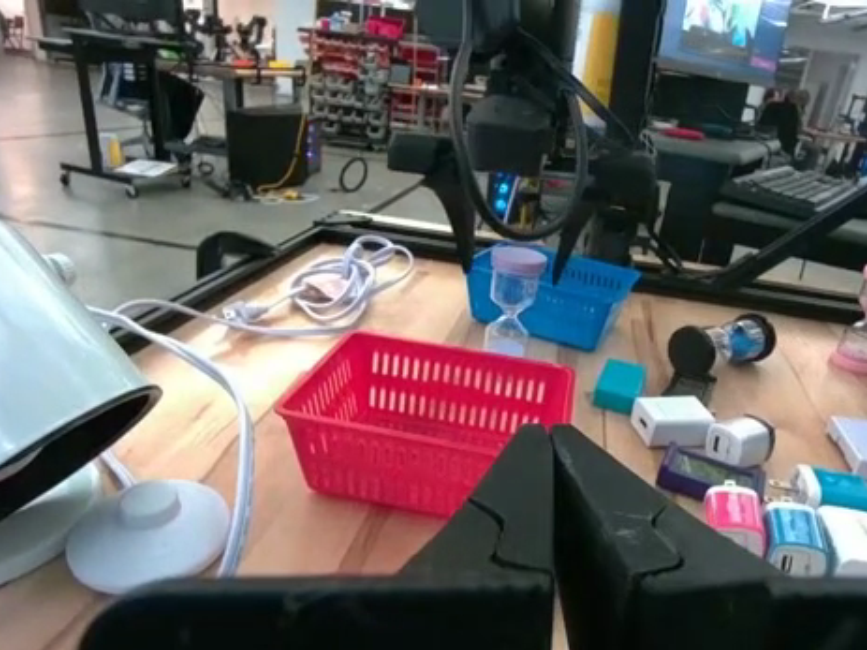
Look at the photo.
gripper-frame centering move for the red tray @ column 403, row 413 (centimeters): 8 left; 13 down
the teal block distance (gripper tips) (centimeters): 39
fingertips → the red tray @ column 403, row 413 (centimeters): 32
